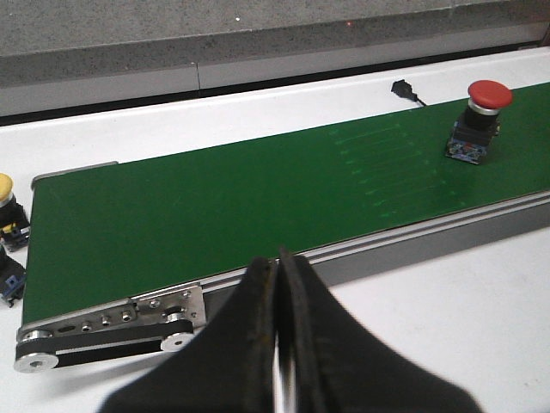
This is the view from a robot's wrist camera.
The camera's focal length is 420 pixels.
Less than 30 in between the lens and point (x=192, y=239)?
yes
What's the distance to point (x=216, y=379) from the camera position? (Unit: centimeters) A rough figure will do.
6 cm
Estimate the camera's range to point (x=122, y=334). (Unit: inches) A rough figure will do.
12 in
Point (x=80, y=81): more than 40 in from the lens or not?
no
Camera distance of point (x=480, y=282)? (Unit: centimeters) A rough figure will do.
41 cm
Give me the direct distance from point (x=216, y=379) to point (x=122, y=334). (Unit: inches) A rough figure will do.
11 in
